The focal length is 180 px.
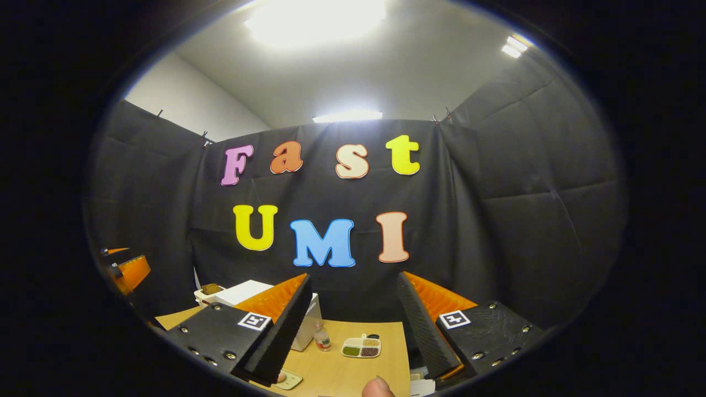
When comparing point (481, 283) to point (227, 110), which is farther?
point (227, 110)

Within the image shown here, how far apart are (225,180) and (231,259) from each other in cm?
59.2

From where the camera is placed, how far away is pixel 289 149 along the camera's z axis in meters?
0.925

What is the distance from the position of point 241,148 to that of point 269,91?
132.7cm

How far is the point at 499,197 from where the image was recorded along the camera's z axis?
49.6 cm

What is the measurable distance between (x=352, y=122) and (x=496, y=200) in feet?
2.798

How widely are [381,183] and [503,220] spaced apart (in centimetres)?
58.5

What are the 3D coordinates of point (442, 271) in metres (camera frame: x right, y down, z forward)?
(0.448, 0.302, 0.754)

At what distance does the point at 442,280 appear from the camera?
0.749 m

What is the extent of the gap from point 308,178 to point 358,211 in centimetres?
32.5

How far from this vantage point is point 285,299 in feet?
0.331

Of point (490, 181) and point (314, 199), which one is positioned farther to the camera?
point (314, 199)

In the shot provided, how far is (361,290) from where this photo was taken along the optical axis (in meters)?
0.841

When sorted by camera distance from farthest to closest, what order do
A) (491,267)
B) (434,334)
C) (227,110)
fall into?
(227,110)
(491,267)
(434,334)

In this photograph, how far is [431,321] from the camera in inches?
2.80

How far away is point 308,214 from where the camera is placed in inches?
35.38

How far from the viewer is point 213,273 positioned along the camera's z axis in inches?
37.80

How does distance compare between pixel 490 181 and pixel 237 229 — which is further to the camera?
pixel 237 229

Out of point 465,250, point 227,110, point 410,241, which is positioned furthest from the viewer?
point 227,110

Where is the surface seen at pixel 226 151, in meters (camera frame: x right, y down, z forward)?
(-0.862, -0.516, 0.999)

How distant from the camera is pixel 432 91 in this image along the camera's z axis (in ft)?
4.809

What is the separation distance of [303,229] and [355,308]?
1.799ft

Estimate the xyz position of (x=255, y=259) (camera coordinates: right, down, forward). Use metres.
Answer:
(-0.540, 0.289, 0.928)
